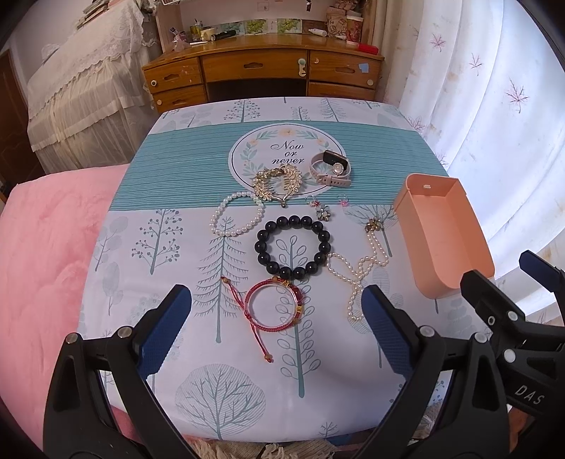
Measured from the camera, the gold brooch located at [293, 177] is 312 millimetres away.
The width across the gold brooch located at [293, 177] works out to 66 millimetres.
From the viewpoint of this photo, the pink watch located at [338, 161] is 325 millimetres away.
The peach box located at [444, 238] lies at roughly 255 millimetres from the camera.
